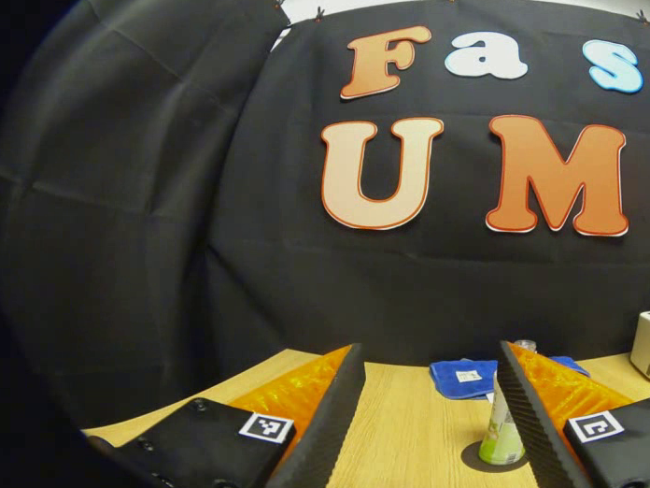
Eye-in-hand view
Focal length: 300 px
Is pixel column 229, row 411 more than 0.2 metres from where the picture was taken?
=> no
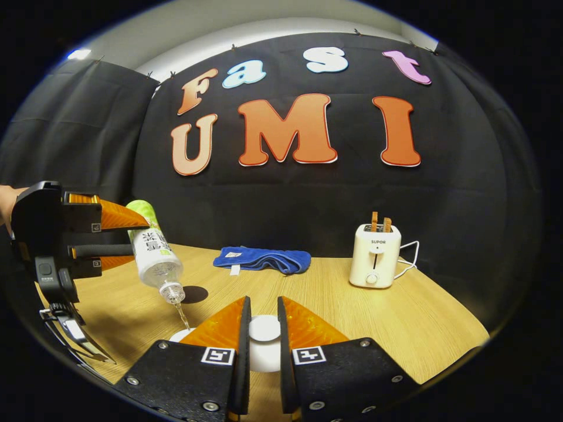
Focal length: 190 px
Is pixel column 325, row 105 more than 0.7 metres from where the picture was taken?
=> no
